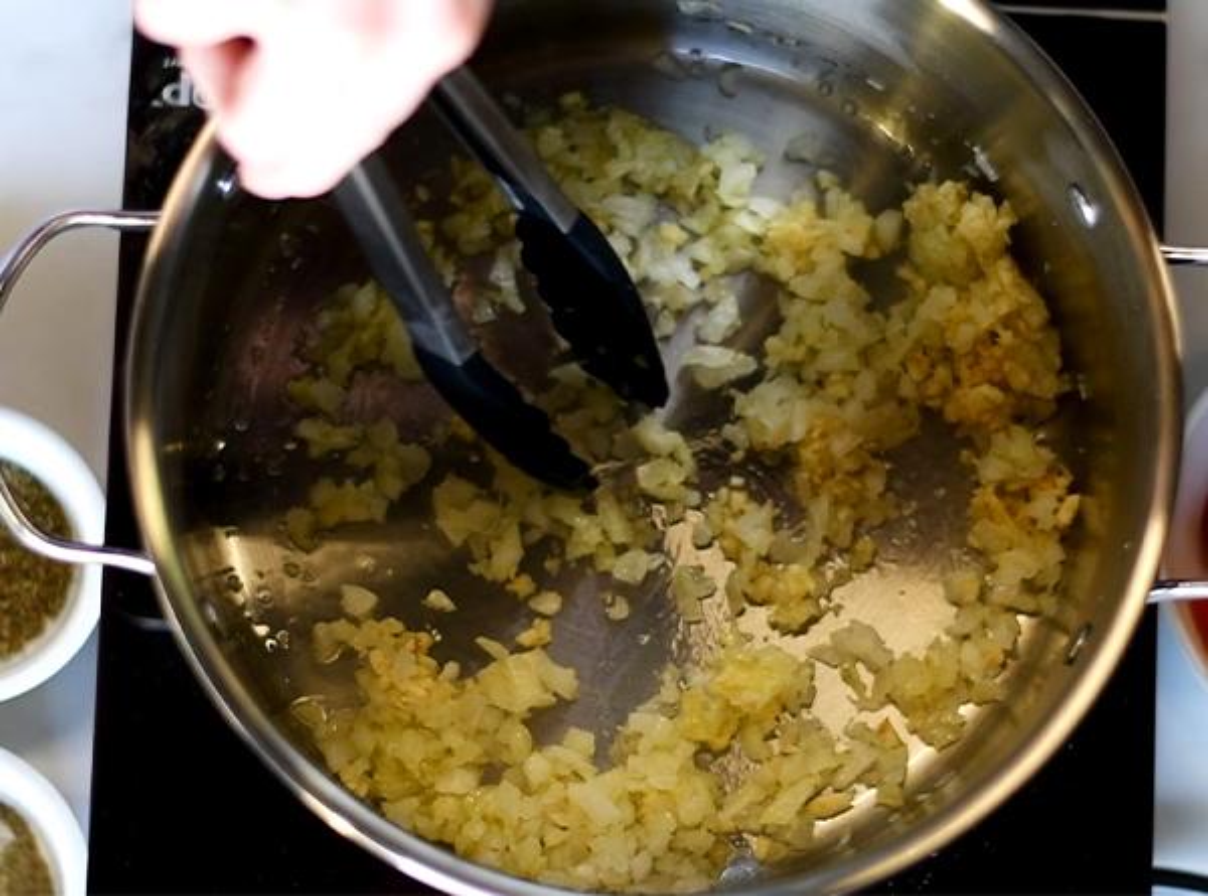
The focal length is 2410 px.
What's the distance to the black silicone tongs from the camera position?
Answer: 670mm
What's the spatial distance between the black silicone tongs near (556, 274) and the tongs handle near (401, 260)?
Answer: 60mm
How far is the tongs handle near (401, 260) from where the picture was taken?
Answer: 624mm
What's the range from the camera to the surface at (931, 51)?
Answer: 678mm
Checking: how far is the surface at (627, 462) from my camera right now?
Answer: 680mm
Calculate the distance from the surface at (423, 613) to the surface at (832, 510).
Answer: 118mm
